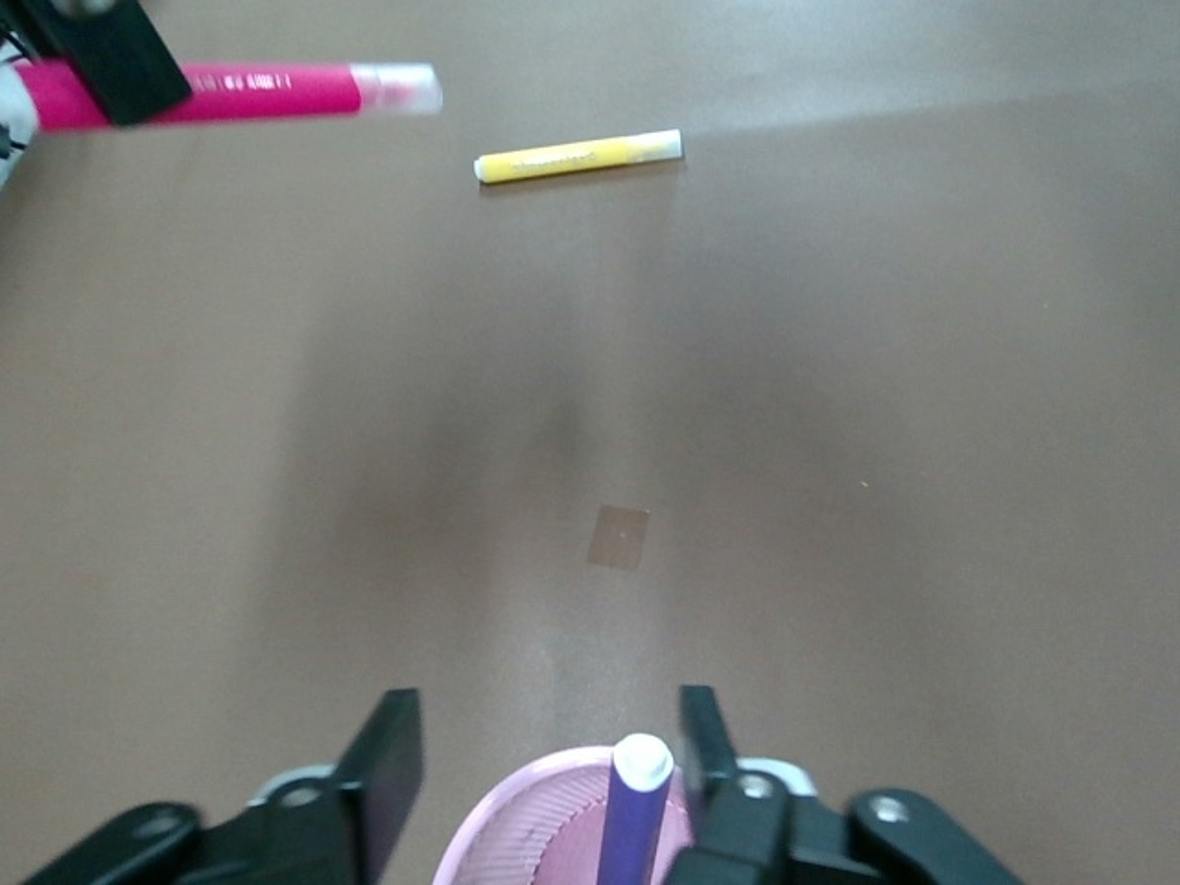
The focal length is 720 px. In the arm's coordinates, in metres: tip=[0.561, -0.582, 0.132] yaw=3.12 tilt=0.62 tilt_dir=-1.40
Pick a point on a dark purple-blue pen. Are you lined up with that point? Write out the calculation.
Dark purple-blue pen: at (635, 821)
Where the gripper would land, going straight down: (590, 753)
Gap right in the picture ≈ 0.019 m
Gap up in the picture ≈ -0.022 m
Picture right, in the arm's axes = (cos(yaw), sin(yaw)) = (cos(3.12), sin(3.12)) = (-1.000, 0.022)
Picture up, in the arm's axes = (-sin(yaw), cos(yaw)) = (-0.022, -1.000)
Move = gap right × picture right + gap up × picture up = 0.019 × (-1.000, 0.022) + (-0.022) × (-0.022, -1.000) = (-0.019, 0.022) m
Goal = tip + move = (0.561, -0.582) + (-0.019, 0.022) = (0.542, -0.560) m
Distance to move = √((-0.019)² + 0.022²) = 0.029 m
Lined up (within 0.02 m)? 0.029 ≥ 0.02, so no
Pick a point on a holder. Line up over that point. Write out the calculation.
Holder: at (526, 843)
Where the gripper would land, going straight down: (590, 753)
Gap right in the picture ≈ -0.023 m
Gap up in the picture ≈ -0.024 m
Picture right, in the arm's axes = (cos(yaw), sin(yaw)) = (cos(3.12), sin(3.12)) = (-1.000, 0.022)
Picture up, in the arm's axes = (-sin(yaw), cos(yaw)) = (-0.022, -1.000)
Move = gap right × picture right + gap up × picture up = -0.023 × (-1.000, 0.022) + (-0.024) × (-0.022, -1.000) = (0.024, 0.023) m
Goal = tip + move = (0.561, -0.582) + (0.024, 0.023) = (0.585, -0.559) m
Distance to move = √(0.024² + 0.023²) = 0.033 m
Lined up before the move (within 0.02 m)? 0.033 ≥ 0.02, so no
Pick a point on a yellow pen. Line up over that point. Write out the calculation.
Yellow pen: at (578, 157)
Where the gripper would land, going straight down: (590, 753)
Gap right in the picture ≈ -0.014 m
Gap up in the picture ≈ 0.359 m
Picture right, in the arm's axes = (cos(yaw), sin(yaw)) = (cos(3.12), sin(3.12)) = (-1.000, 0.022)
Picture up, in the arm's axes = (-sin(yaw), cos(yaw)) = (-0.022, -1.000)
Move = gap right × picture right + gap up × picture up = -0.014 × (-1.000, 0.022) + 0.359 × (-0.022, -1.000) = (0.006, -0.359) m
Goal = tip + move = (0.561, -0.582) + (0.006, -0.359) = (0.567, -0.941) m
Distance to move = √(0.006² + (-0.359)²) = 0.359 m
Lined up before the move (within 0.02 m)? 0.359 ≥ 0.02, so no
